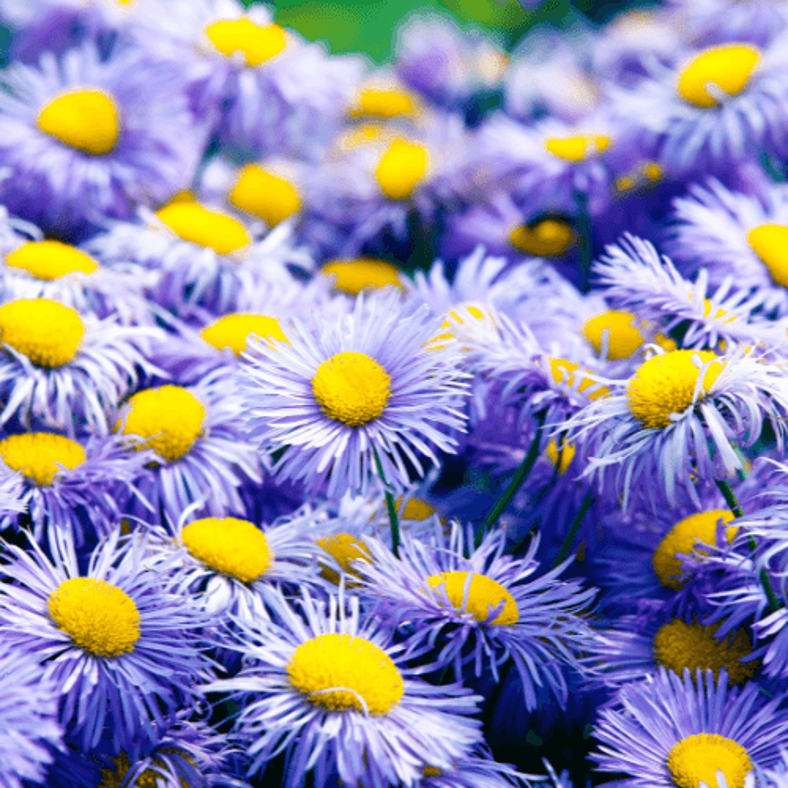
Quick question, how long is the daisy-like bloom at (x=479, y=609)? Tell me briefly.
Looks like 3.6 centimeters.
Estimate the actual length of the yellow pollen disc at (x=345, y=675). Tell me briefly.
It comes to about 1.6 centimeters.
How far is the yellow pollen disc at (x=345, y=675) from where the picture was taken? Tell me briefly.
Roughly 20.2 centimeters.
